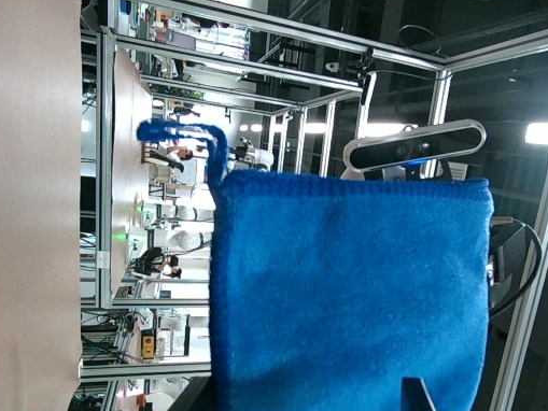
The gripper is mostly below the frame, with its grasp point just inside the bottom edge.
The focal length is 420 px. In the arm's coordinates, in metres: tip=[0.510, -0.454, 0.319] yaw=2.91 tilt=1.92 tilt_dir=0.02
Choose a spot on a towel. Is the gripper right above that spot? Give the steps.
Towel: at (352, 313)
Going straight down, the gripper lands at: (307, 409)
Offset right in the image ≈ 0.011 m
Offset up in the image ≈ -0.037 m (as if seen from straight overhead; perspective puts the point's pixel above the landing spot)
Image right, in the arm's axes = (cos(yaw), sin(yaw)) = (cos(2.91), sin(2.91)) = (-0.973, 0.230)
Image up, in the arm's axes = (-sin(yaw), cos(yaw)) = (-0.230, -0.973)
Move = offset right × image right + offset up × image up = 0.011 × (-0.973, 0.230) + (-0.037) × (-0.230, -0.973) = (-0.002, 0.039) m
Goal = tip + move = (0.510, -0.454) + (-0.002, 0.039) = (0.508, -0.415) m
Length of the move = √((-0.002)² + 0.039²) = 0.039 m
Lined up (within 0.02 m)? 0.039 ≥ 0.02, so no
